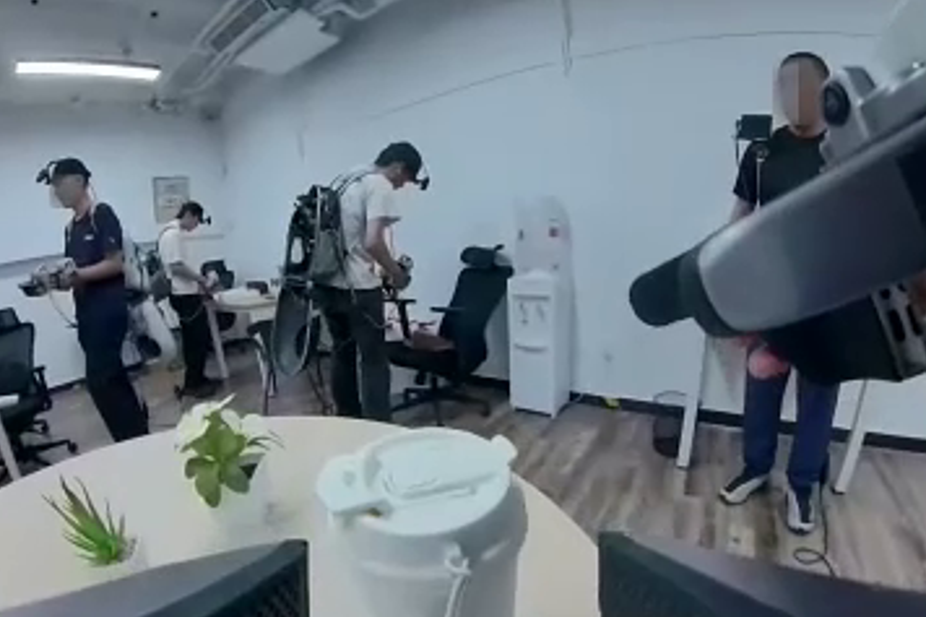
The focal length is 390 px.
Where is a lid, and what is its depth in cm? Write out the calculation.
Pixel: (417, 485)
Opposite edges: (318, 482), (508, 482)
Apparent size = 508 - 318 = 190 px
Physical size ≈ 7.6 cm
Depth = focal length × physical size / apparent size = 390 × 7.6 / 190 = 15.6 cm
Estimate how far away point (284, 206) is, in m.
3.60
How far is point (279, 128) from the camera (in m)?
3.44
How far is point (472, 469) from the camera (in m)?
0.16
